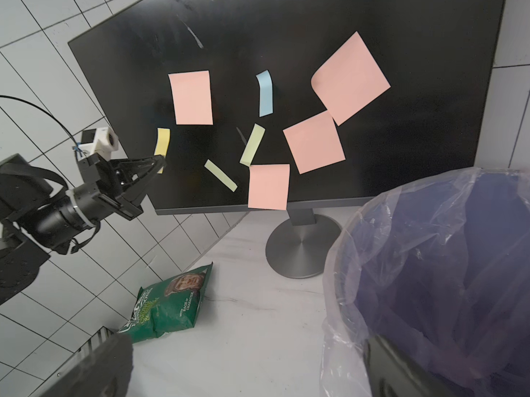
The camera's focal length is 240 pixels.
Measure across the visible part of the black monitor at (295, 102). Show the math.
Physical size ≈ 64.5 cm
Edges: (99, 102), (484, 102)
Apparent size = 484 − 99 = 385 px
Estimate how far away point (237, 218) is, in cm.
88.8
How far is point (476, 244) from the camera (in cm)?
28.0
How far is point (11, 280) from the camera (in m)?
0.289
